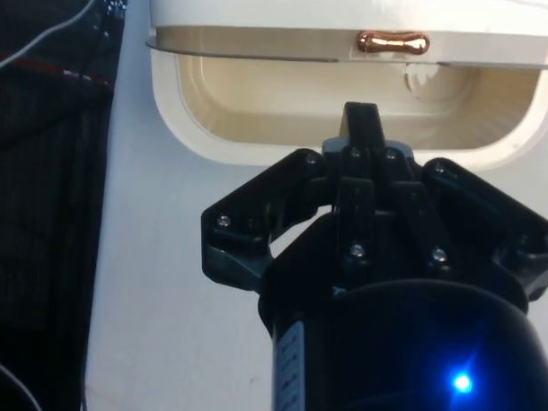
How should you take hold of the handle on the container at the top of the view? Close your fingers gently around the handle and move it slowly so that the container doesn't get jerked along the table.
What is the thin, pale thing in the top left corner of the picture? It's a cable or cord running across the dark area beside the table.
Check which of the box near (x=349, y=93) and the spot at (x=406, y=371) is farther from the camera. the box near (x=349, y=93)
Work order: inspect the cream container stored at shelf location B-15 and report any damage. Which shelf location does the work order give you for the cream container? The work order gives shelf location B-15.
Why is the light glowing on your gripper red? The light glowing on your gripper is blue, not red.
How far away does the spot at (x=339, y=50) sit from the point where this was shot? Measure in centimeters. ~33.5 cm
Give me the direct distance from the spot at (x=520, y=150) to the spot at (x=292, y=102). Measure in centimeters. ~24.8 cm
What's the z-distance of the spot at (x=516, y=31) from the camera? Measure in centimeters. ~33.2 cm
